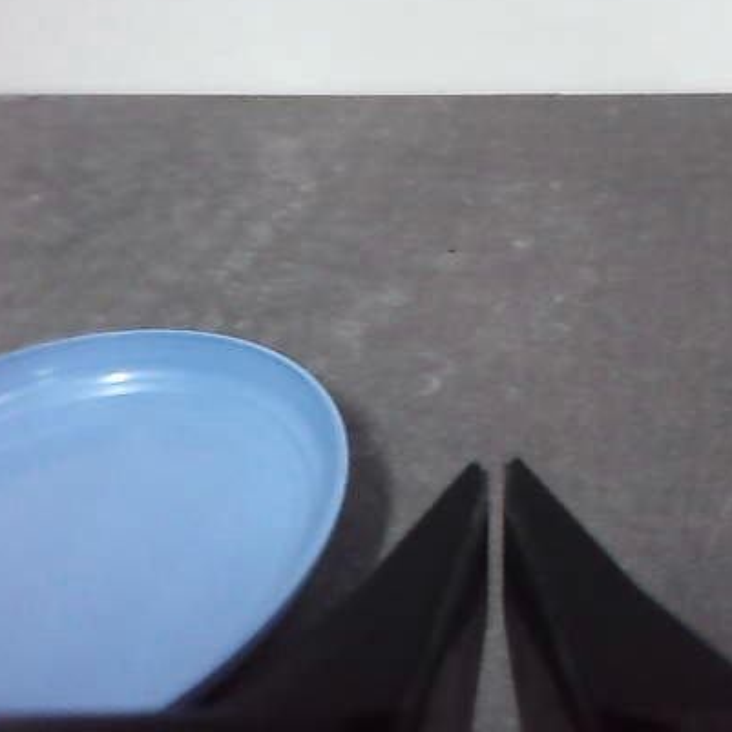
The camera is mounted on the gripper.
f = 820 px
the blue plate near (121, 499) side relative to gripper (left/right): left
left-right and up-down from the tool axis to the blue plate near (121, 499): left 13.3 centimeters / down 10.5 centimeters
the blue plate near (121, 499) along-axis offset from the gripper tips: 14.6 centimeters
